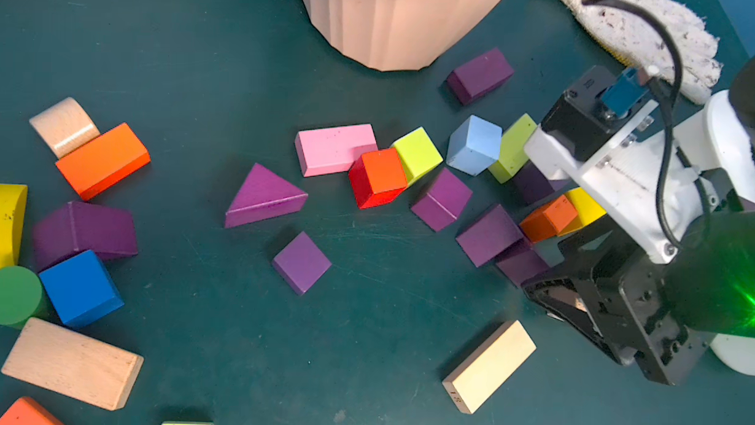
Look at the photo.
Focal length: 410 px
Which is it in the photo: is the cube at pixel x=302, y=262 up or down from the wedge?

down

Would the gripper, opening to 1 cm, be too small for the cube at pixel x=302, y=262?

yes

